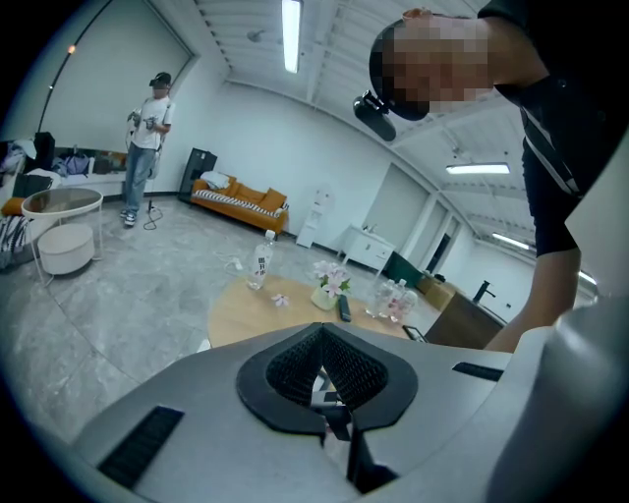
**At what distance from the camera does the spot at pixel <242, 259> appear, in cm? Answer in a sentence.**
The z-distance from the camera to the spot at pixel <242, 259> is 149.5 centimetres.

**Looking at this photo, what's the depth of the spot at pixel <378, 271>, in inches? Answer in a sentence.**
The spot at pixel <378, 271> lies at roughly 128.3 inches from the camera.

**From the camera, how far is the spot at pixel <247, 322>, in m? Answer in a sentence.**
In camera coordinates, the spot at pixel <247, 322> has a depth of 0.373 metres.

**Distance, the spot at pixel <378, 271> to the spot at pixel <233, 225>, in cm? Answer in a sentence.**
Measured point to point, the spot at pixel <378, 271> and the spot at pixel <233, 225> are 310.8 centimetres apart.

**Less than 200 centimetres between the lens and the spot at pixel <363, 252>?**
No.

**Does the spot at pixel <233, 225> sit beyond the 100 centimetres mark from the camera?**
Yes.

